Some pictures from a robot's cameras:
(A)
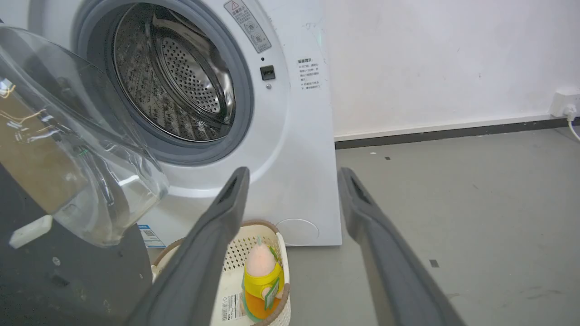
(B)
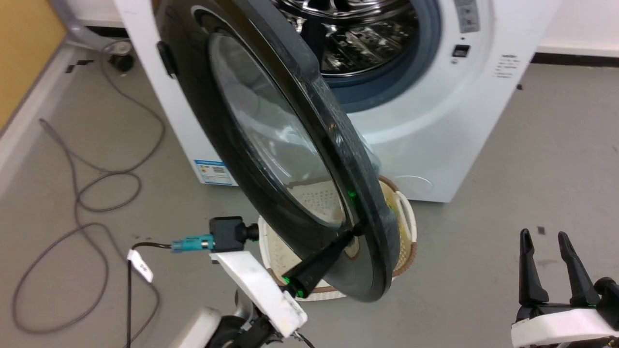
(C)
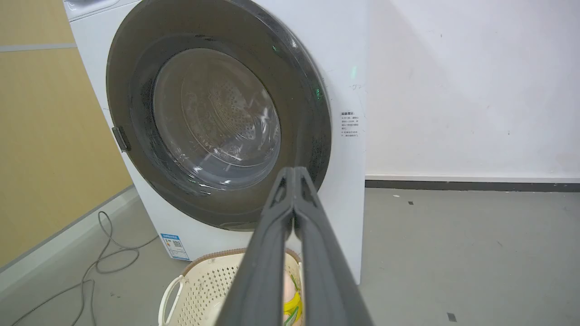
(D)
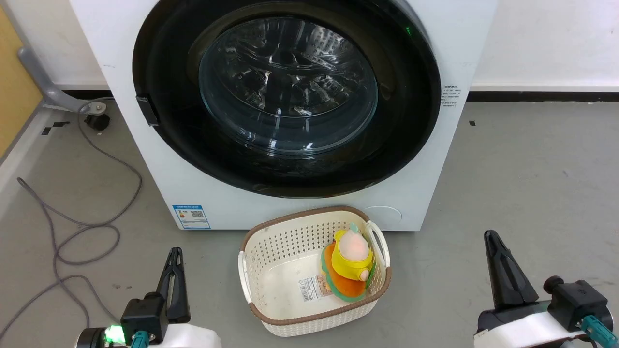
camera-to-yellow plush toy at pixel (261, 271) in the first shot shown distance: 44.2 cm
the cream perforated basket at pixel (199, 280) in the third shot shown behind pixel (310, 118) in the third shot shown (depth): 20.0 cm
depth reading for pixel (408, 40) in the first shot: 72.3 cm
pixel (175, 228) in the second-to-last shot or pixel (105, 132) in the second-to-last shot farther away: pixel (105, 132) in the second-to-last shot
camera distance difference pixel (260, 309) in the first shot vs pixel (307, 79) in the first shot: 11.1 cm
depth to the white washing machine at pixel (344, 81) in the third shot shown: 36.6 cm
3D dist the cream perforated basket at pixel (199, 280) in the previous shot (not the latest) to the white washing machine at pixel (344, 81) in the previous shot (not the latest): 57.8 cm
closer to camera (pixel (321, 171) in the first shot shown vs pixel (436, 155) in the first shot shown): pixel (321, 171) in the first shot shown
